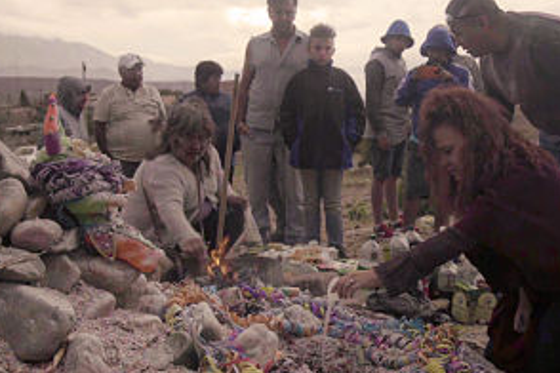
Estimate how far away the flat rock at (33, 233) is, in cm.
302.9
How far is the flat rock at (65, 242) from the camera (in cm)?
324.9
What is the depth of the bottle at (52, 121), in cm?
340.2
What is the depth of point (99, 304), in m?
3.156
